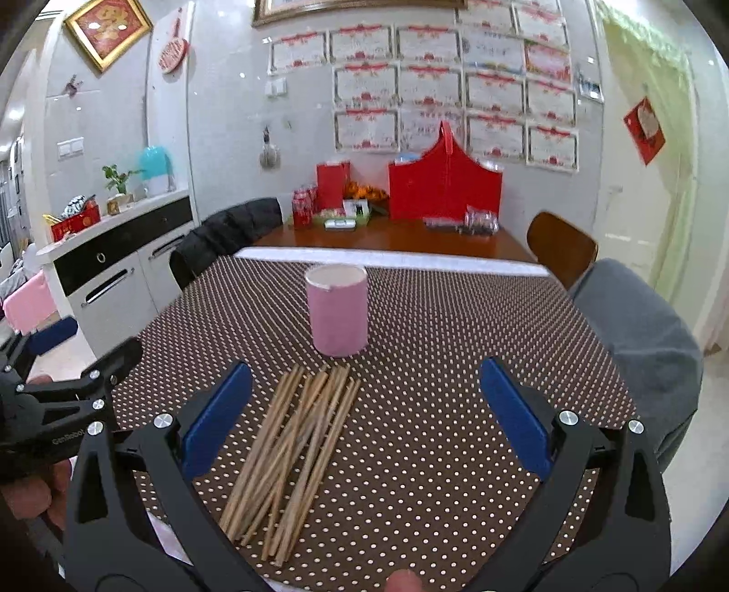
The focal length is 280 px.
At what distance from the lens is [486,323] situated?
42.9cm

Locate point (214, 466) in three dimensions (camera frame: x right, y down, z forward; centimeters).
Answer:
(-15.6, 19.1, 21.3)

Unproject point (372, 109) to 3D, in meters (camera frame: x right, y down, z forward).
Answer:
(0.029, -0.706, 1.003)

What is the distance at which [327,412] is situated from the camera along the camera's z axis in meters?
0.288

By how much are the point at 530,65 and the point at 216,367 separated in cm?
144.5

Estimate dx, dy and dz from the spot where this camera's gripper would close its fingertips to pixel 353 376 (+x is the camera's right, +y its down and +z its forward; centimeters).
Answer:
(-1.6, 8.4, 21.5)

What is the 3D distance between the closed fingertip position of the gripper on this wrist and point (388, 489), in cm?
17.4

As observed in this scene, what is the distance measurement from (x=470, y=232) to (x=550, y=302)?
446mm

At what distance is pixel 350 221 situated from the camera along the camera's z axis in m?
0.937

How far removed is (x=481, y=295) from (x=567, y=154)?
98.4cm

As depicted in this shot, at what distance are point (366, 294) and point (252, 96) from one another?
1.223m

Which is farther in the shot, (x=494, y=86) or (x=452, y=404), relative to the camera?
(x=494, y=86)

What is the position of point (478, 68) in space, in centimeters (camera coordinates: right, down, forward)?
(46.2, -87.1, 83.7)

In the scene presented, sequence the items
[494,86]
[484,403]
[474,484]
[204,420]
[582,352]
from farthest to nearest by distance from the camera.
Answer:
[494,86]
[582,352]
[484,403]
[474,484]
[204,420]

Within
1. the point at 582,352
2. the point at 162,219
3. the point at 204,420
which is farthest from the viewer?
the point at 162,219

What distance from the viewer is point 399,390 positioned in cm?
32.0

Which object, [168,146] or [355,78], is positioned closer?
[355,78]

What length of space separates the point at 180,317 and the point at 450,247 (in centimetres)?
67.4

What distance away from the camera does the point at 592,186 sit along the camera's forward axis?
94.3cm

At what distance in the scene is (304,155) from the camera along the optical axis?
113.7 cm

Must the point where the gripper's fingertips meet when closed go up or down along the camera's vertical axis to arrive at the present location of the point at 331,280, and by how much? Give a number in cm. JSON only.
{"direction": "up", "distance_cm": 3.8}

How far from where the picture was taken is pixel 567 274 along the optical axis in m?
0.681

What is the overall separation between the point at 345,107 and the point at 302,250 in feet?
2.336

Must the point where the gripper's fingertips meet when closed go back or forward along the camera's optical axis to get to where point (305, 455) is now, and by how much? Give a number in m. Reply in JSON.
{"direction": "forward", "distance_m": 0.112}

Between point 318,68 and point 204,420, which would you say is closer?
point 204,420

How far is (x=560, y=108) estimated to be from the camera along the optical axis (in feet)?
2.709

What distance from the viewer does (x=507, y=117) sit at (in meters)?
0.913
